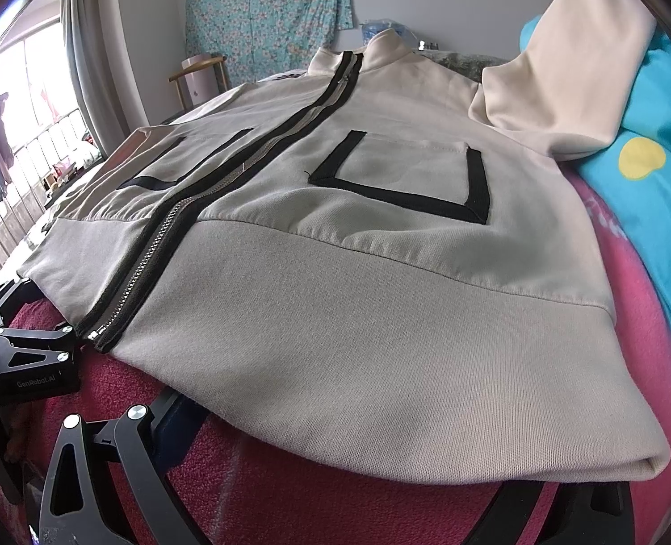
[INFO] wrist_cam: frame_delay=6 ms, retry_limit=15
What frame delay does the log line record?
The log line records a frame delay of 6 ms.
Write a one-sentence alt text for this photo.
A beige jacket with black trim lies spread out on a dark pink blanket, with black gripper parts at the bottom edge.
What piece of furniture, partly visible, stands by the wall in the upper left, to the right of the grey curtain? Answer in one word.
Stool
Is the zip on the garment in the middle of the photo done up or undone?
The zip is done up.
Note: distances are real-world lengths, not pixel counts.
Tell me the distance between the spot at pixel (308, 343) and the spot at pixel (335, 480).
5.1 cm.
